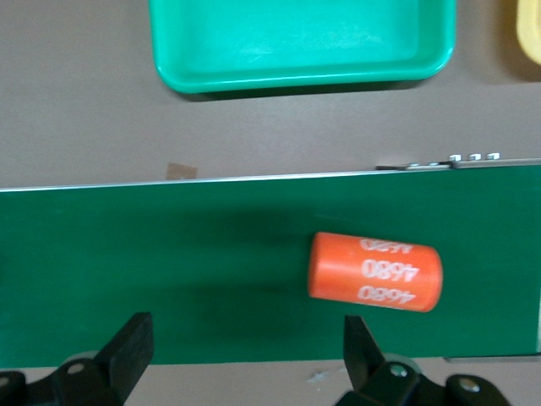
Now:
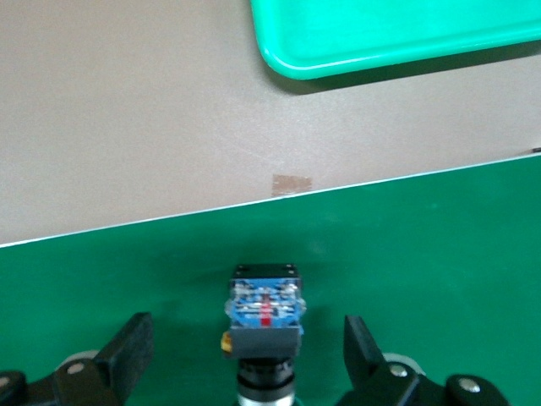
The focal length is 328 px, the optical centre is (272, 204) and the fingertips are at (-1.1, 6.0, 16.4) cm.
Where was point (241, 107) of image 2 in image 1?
[143, 107]
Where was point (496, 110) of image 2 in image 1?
[351, 131]
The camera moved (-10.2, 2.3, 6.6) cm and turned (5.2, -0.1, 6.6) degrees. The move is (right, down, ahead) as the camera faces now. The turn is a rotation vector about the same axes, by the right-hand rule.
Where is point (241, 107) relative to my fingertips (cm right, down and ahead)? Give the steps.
In image 1: (143, 107)
Lens distortion: small
Corrected for the turn = (143, 107) rotated by (-5.2, 0.1, -6.6) degrees = (138, 154)
Parallax in x = 138 − 241 = -103 px
Pixels from centre = 138 − 272 = -134 px
Depth = (focal length × move right − pixels from centre × move ahead) / parallax = (328 × (-10.2) − (-134) × 6.6) / (-103) = (-3345.6 − (-884.4)) / (-103) = -2461.2 / (-103) = 23.9 cm
Right of the camera = (x − centre x) × depth / focal length = (241 − 272) × 23.9 / 328 = -2.3 cm
Down from the camera = (y − centre y) × depth / focal length = (107 − 204) × 23.9 / 328 = -7.1 cm
Offset = (right, down, depth) − fingertips = (-2.3, -7.1, 23.9) − (-1.1, 6.0, 16.4) = (-1.2, -13.1, 7.5) cm
Between the fingers? no
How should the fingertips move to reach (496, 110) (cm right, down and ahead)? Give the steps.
In image 1: (351, 131)
Lens distortion: small
Corrected for the turn = (351, 131) rotated by (-5.2, 0.1, -6.6) degrees = (343, 153)
Parallax in x = 343 − 496 = -153 px
Pixels from centre = 343 − 272 = 71 px
Depth = (focal length × move right − pixels from centre × move ahead) / parallax = (328 × (-10.2) − 71 × 6.6) / (-153) = (-3345.6 − 468.6) / (-153) = -3814.2 / (-153) = 24.9 cm
Right of the camera ≈ 17.2 cm
Down from the camera ≈ -7.3 cm
Offset = (right, down, depth) − fingertips = (17.2, -7.3, 24.9) − (-1.1, 6.0, 16.4) = (18.3, -13.3, 8.5) cm
Between the fingers? no
